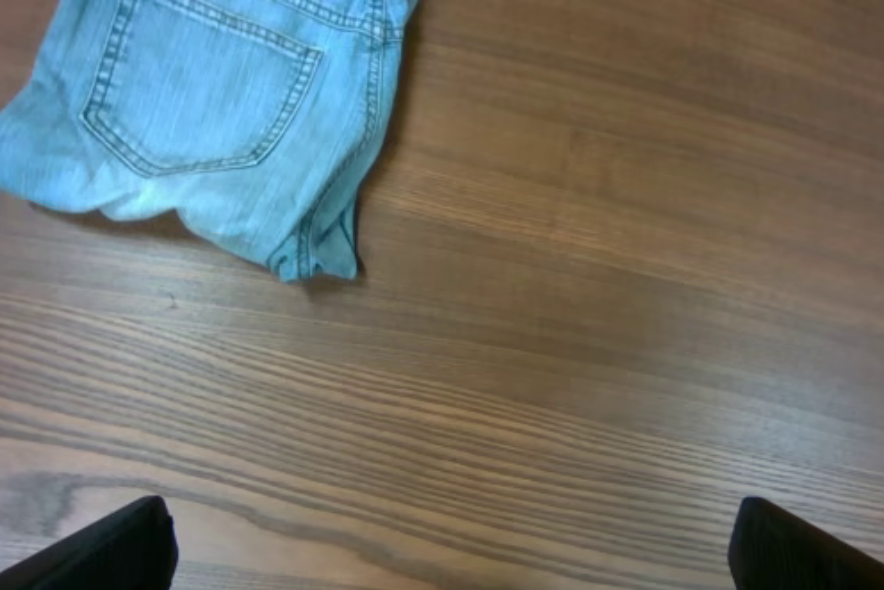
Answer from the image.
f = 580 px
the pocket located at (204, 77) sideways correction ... 16.8cm to the left
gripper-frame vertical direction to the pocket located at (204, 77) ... up
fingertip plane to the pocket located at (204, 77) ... 34.1cm
